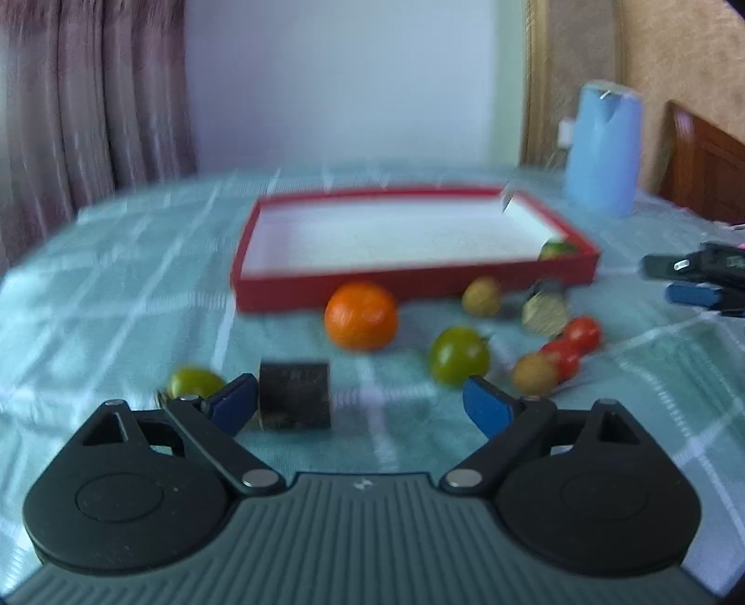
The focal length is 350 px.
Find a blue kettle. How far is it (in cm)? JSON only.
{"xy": [604, 160], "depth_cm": 45.1}
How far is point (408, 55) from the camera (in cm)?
93.1
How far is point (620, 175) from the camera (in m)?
0.446
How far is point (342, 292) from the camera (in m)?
0.208
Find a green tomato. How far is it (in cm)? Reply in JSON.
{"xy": [459, 353], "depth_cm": 17.1}
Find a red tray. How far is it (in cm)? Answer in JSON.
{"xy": [420, 242], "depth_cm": 33.7}
